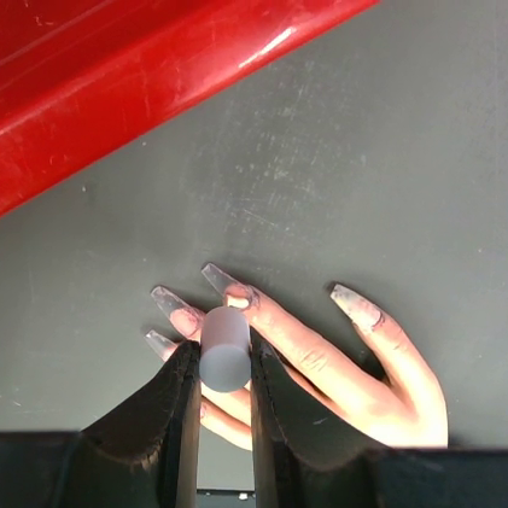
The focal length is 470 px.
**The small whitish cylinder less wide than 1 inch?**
yes

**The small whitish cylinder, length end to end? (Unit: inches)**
1 inch

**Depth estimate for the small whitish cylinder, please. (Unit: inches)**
5 inches

